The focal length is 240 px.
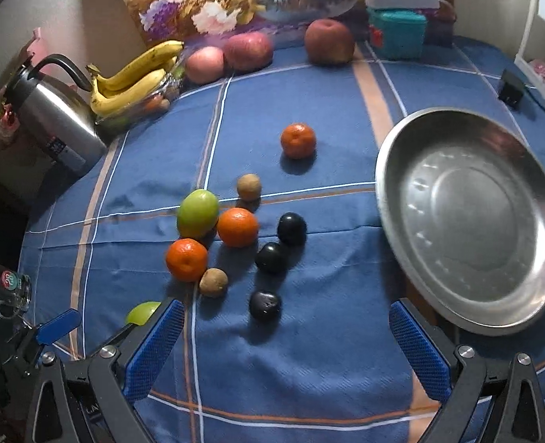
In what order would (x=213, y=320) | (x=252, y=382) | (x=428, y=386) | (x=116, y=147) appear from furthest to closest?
(x=116, y=147) → (x=213, y=320) → (x=252, y=382) → (x=428, y=386)

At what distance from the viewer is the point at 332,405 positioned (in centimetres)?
15.0

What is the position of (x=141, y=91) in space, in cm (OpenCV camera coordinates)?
(-22.0, -21.7, 32.0)

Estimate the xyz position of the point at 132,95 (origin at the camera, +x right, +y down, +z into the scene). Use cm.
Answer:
(-23.7, -21.3, 32.0)

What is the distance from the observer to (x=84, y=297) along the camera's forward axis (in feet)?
0.86

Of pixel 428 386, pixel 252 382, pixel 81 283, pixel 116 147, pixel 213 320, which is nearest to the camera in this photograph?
pixel 428 386

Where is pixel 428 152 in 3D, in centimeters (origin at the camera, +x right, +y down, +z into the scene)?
(16.5, -7.6, 21.4)

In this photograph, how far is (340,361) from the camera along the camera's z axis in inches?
6.57

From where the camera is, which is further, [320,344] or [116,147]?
[116,147]

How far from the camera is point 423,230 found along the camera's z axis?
0.19 m

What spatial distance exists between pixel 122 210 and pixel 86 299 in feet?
0.46

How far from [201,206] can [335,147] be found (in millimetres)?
150

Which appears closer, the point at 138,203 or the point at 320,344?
the point at 320,344

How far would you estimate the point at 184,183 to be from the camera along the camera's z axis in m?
0.28

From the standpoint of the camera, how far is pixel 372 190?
21.6 centimetres

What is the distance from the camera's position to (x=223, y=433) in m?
0.16

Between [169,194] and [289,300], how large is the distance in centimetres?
19.2

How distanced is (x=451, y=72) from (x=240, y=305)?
451mm

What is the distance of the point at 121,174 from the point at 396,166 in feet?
1.24

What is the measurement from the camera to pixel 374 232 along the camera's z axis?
7.85 inches

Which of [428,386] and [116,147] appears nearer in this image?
[428,386]

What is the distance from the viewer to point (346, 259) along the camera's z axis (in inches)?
7.81

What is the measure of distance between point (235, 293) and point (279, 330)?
0.171ft
